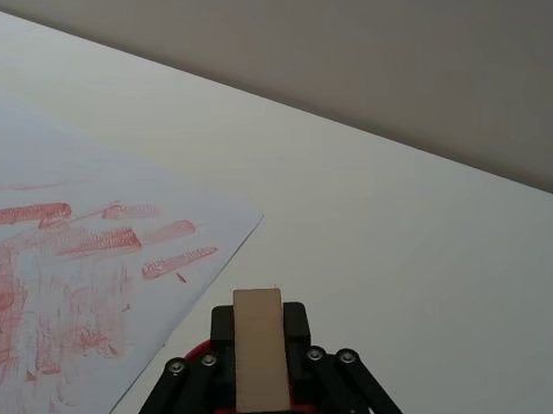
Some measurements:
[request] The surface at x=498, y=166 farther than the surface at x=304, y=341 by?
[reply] about 20.0 cm
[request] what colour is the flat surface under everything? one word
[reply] White
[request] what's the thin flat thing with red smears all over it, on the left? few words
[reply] a sheet of paper
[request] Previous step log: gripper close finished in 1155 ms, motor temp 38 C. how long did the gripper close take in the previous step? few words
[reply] 1155 ms
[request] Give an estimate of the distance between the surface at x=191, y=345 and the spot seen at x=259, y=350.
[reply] about 7.2 cm
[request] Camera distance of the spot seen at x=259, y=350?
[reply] about 14.9 cm
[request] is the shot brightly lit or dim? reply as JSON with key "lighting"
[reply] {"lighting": "dim"}
